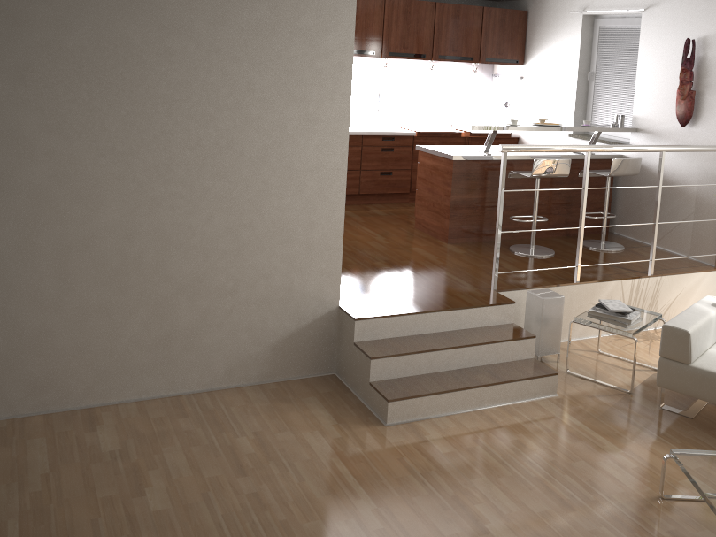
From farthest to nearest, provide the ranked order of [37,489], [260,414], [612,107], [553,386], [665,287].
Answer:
[612,107] > [665,287] > [553,386] > [260,414] > [37,489]

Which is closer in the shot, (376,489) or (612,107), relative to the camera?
(376,489)

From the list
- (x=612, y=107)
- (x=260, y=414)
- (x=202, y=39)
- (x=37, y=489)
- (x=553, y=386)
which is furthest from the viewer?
(x=612, y=107)

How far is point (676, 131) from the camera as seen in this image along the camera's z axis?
680cm

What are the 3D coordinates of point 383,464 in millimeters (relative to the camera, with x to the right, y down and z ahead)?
(134, 983, 4205)

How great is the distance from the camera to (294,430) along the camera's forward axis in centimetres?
449

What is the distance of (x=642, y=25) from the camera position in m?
7.01

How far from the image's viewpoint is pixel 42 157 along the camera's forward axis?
4.13 meters

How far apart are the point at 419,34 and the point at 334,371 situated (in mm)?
4293

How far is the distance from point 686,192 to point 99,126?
5.04m

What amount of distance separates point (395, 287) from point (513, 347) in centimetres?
92

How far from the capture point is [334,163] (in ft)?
15.9

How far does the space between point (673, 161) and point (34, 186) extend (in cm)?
535

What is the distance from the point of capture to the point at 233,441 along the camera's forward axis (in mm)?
4344

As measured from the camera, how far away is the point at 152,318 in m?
4.64

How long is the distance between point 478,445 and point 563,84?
495cm

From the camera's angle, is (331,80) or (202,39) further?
(331,80)

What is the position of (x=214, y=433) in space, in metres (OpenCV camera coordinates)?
(-0.77, 0.87, 4.42)

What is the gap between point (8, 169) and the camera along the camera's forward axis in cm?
408

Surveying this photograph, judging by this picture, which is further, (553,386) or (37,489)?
(553,386)

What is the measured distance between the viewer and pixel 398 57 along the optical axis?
803cm

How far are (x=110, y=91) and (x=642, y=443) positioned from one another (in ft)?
11.6

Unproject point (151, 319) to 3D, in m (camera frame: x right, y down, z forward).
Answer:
(-1.19, 0.28, 4.64)
